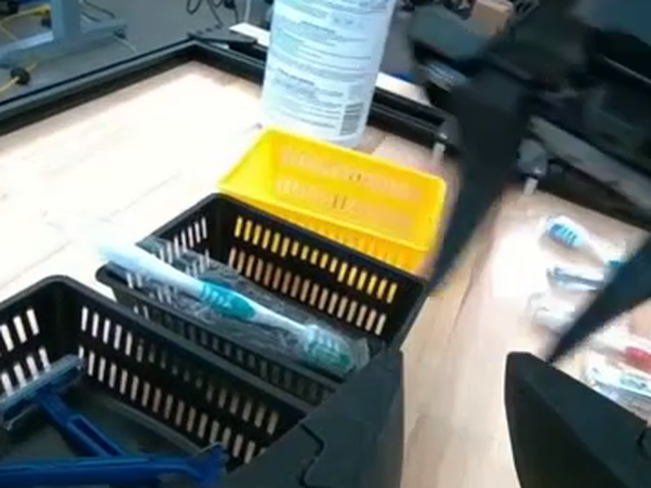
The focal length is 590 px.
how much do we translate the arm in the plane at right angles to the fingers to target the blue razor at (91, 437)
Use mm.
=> 160 mm left; 110 mm down.
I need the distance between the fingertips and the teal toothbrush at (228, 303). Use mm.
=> Approximately 238 mm.
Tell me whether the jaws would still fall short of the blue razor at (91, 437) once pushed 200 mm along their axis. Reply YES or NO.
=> NO.
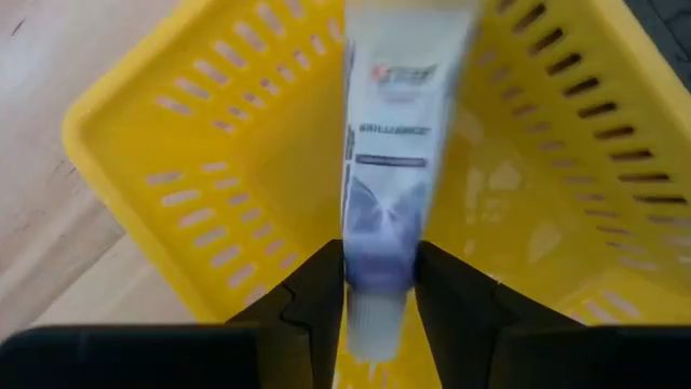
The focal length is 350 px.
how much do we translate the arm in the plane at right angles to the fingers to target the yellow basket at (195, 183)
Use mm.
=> 57 mm left; 23 mm up.
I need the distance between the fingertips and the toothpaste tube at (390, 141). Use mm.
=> Approximately 40 mm.
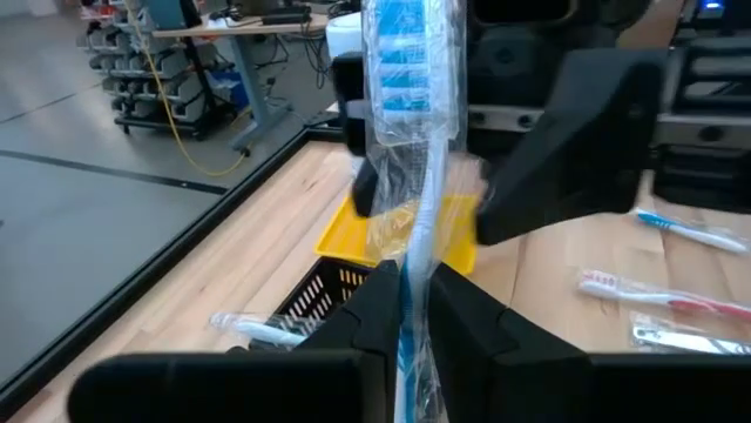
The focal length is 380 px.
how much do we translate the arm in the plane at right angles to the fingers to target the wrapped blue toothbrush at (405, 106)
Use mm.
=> 3 mm left; 48 mm up.
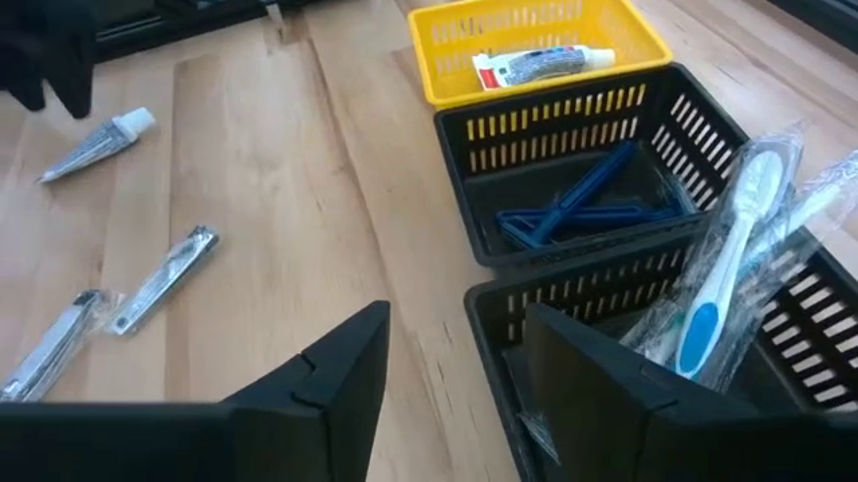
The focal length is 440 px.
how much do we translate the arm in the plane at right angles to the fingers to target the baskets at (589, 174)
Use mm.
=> 91 mm right; 1 mm up.
